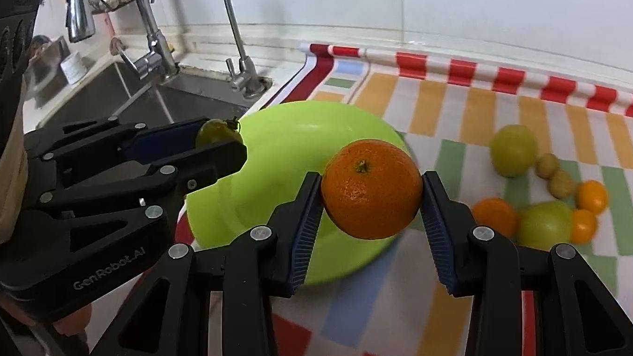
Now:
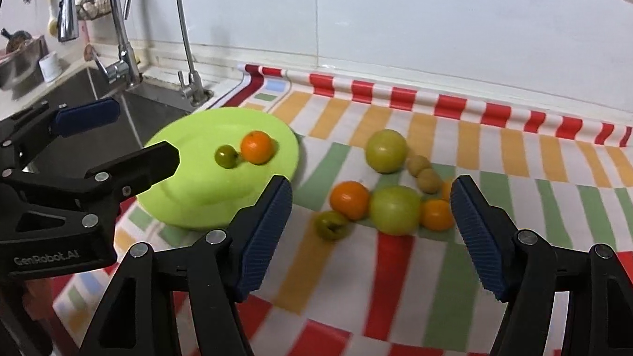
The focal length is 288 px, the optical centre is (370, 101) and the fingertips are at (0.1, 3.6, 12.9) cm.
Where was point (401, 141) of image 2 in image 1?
[531, 137]
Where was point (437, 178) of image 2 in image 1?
[570, 181]
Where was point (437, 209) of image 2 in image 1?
[582, 221]
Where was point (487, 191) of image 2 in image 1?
[609, 188]
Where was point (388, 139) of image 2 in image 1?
[520, 136]
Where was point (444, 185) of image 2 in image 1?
[579, 187]
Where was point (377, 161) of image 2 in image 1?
[509, 165]
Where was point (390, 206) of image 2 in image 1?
[547, 225]
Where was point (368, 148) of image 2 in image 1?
[496, 148]
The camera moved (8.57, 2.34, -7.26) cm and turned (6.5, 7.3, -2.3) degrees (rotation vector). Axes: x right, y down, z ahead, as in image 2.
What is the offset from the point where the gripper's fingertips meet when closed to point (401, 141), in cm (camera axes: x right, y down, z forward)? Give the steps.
Match in image 1: (531, 137)
Lens distortion: too large to triangulate
Depth ~ 32.3 cm
Right of the camera = (x - centre x) * depth / focal length = (401 - 370) * 32.3 / 288 = 3.5 cm
Down from the camera = (y - centre y) * depth / focal length = (141 - 101) * 32.3 / 288 = 4.5 cm
From the fingertips = (right, down, depth) - fingertips = (3.5, 4.5, 32.3) - (0.1, 3.6, 12.9) = (3.4, 0.9, 19.4) cm
Would closing now pinch that exact spot? no
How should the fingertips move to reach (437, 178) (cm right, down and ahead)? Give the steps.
Match in image 1: (570, 181)
Lens distortion: too large to triangulate
Depth ~ 29.9 cm
Right of the camera ~ 7.2 cm
Down from the camera ~ 8.4 cm
From the fingertips = (right, down, depth) - fingertips = (7.2, 8.4, 29.9) - (0.1, 3.6, 12.9) = (7.1, 4.8, 17.0) cm
Would closing now pinch that exact spot? no
